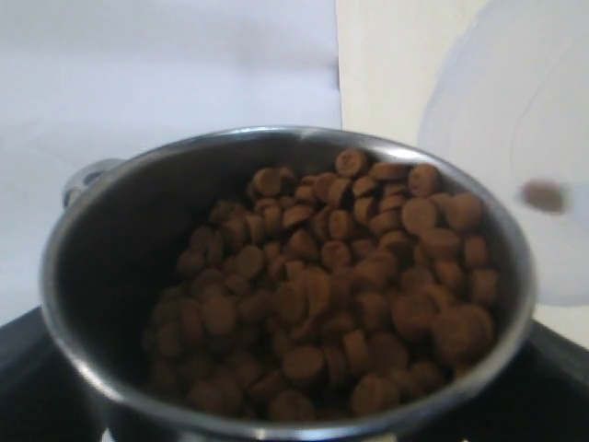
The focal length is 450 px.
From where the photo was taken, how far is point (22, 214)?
0.38 meters

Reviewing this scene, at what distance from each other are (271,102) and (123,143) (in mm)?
159

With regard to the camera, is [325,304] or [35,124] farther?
[35,124]

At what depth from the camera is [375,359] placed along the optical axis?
77mm

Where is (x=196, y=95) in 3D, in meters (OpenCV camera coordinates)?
(-0.096, -0.105, 0.455)

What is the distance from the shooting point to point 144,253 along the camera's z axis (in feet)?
0.36

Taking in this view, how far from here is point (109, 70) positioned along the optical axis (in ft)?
1.39

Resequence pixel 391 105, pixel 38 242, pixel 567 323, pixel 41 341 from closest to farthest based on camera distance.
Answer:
pixel 41 341, pixel 567 323, pixel 38 242, pixel 391 105

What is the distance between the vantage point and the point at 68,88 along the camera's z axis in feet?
1.33

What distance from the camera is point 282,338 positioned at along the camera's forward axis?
0.08m

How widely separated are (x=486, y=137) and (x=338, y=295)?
0.29 metres

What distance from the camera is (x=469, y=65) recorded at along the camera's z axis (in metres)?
0.35

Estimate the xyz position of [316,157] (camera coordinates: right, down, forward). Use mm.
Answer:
(6, -12, 124)

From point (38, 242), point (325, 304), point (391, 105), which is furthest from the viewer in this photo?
point (391, 105)

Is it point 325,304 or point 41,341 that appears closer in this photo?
point 41,341

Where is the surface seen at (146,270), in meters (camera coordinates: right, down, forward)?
(-0.035, 0.017, 0.110)

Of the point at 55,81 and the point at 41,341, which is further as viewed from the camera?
the point at 55,81

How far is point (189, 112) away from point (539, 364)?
0.42 metres

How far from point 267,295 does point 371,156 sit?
4.7cm

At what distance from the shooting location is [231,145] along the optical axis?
0.394 feet

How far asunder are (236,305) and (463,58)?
0.33 metres

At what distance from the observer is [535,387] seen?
7.0 centimetres

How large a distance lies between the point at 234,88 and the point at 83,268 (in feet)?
1.32
